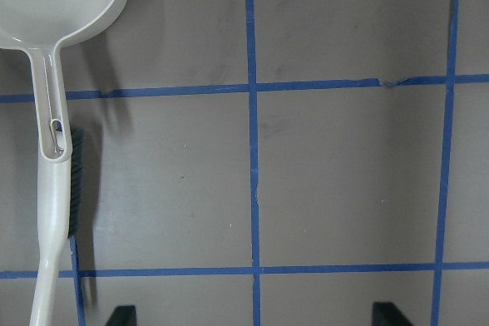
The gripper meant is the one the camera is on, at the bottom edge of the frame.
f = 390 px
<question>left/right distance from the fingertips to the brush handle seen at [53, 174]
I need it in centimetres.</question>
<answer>21.1 centimetres to the left</answer>
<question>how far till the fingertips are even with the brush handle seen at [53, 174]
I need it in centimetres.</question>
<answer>28.5 centimetres</answer>
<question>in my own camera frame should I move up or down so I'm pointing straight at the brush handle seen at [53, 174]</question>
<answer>Up</answer>
